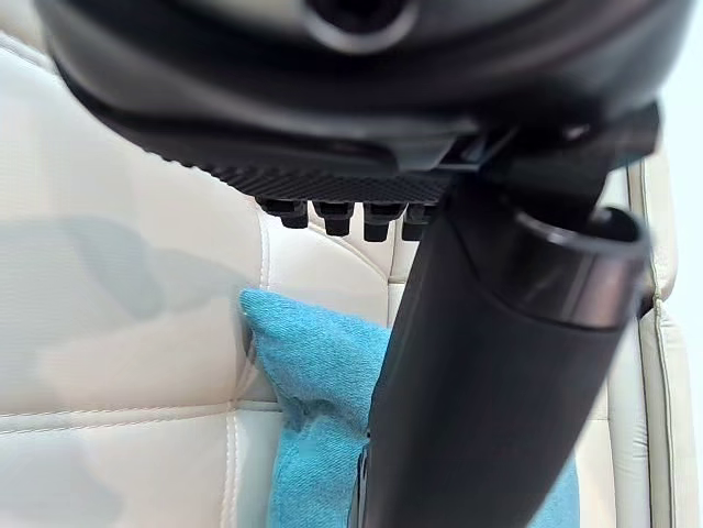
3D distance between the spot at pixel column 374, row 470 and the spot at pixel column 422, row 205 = 6.4 cm
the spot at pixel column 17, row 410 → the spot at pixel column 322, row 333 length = 17.8 cm
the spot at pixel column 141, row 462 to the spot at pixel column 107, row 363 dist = 6.9 cm
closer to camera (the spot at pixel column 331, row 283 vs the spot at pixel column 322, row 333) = the spot at pixel column 322, row 333
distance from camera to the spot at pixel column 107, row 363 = 19.7 cm
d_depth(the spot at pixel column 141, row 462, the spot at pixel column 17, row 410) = 4.7 cm
